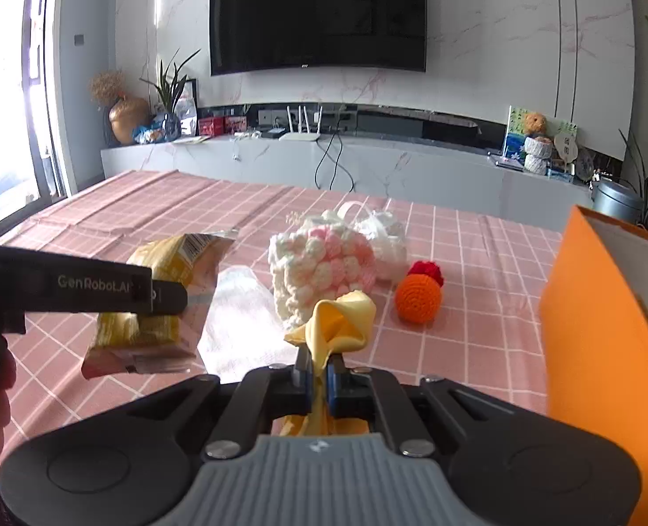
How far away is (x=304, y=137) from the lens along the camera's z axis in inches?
62.19

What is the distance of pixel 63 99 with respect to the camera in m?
1.651

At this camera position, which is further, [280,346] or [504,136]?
[504,136]

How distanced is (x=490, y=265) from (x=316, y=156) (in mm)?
1308

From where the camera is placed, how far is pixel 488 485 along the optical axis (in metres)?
0.044

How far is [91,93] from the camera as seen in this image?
171.8 cm

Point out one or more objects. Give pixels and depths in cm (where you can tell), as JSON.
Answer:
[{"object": "packet", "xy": [147, 335], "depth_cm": 14.7}, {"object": "bunched yellow cloth", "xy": [336, 322]}, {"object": "white pouch", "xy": [386, 239], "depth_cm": 31.0}, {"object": "white-and-pink crochet bag", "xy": [322, 265], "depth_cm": 24.9}, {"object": "clear plastic bag", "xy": [239, 327]}, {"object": "open orange box", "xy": [600, 331], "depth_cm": 14.5}]

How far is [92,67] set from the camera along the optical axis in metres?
1.762

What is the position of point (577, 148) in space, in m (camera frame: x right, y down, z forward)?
(1.266, -0.585, 1.217)

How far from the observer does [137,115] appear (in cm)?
188.6

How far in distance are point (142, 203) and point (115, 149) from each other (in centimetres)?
193.4

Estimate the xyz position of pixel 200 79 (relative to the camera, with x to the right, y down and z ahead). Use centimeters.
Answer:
(-78.9, -118.9, 178.7)

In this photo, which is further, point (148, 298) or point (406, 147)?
point (406, 147)

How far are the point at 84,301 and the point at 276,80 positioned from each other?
6.230 feet

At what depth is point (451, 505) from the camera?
4.2 cm

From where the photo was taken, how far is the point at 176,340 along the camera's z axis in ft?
0.510

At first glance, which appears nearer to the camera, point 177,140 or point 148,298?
point 148,298

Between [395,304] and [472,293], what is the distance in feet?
0.319
